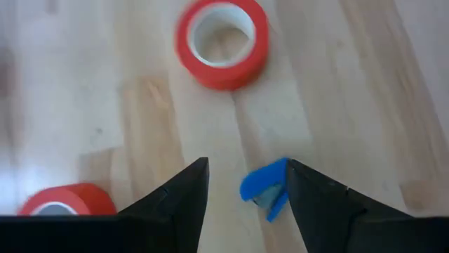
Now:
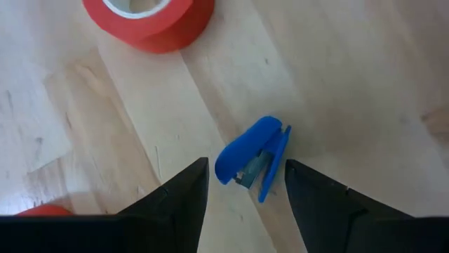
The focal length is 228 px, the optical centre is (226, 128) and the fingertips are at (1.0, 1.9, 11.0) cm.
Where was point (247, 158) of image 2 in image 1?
[265, 185]
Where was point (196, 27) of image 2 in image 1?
[246, 79]
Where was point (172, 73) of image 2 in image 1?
[221, 107]
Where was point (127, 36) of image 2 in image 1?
[202, 76]
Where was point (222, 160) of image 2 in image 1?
[245, 183]
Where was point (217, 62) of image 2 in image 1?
[256, 107]
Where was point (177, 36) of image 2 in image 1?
[235, 84]
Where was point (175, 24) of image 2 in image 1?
[238, 77]
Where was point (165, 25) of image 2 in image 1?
[232, 76]
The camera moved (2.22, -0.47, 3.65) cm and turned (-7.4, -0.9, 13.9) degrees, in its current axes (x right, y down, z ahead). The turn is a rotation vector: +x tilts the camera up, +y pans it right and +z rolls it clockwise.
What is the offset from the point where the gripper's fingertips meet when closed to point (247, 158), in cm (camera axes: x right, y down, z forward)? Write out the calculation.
Match in image 1: (265, 185)
Lens distortion: small
Without the rotation = (265, 185) rotated by (7.4, 0.9, -13.9) degrees = (277, 144)
Parallax in x = 277 − 247 = 30 px
Pixels from centre = 277 − 226 = 51 px
Depth = (focal length × move right − pixels from centre × move ahead) ÷ parallax = (228 × 2.22 − 51 × 3.65) ÷ 30 = (506.16 − 186.15) ÷ 30 = 320.01 ÷ 30 = 10.7 cm
Right of the camera = (x − centre x) × depth ÷ focal length = (247 − 226) × 10.7 ÷ 228 = 1.0 cm
Down from the camera = (y − centre y) × depth ÷ focal length = (158 − 128) × 10.7 ÷ 228 = 1.4 cm
Offset = (right, down, depth) − fingertips = (1.0, 1.4, 10.7) − (1.0, 1.9, 11.0) = (0.0, -0.5, -0.3) cm
Would the fingertips close on that exact spot? yes
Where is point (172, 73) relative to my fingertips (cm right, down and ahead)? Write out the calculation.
Match in image 1: (221, 107)
Lens distortion: small
Without the rotation = (221, 107) rotated by (7.4, 0.9, -13.9) degrees = (216, 79)
Parallax in x = 216 − 172 = 44 px
Pixels from centre = 216 − 226 = -10 px
Depth = (focal length × move right − pixels from centre × move ahead) ÷ parallax = (228 × 2.22 − (-10) × 3.65) ÷ 44 = (506.16 − (-36.5)) ÷ 44 = 542.66 ÷ 44 = 12.3 cm
Right of the camera = (x − centre x) × depth ÷ focal length = (172 − 226) × 12.3 ÷ 228 = -2.9 cm
Down from the camera = (y − centre y) × depth ÷ focal length = (73 − 128) × 12.3 ÷ 228 = -3.0 cm
Offset = (right, down, depth) − fingertips = (-2.9, -3.0, 12.3) − (1.0, 1.9, 11.0) = (-3.9, -4.9, 1.3) cm
Would the fingertips close on that exact spot? no
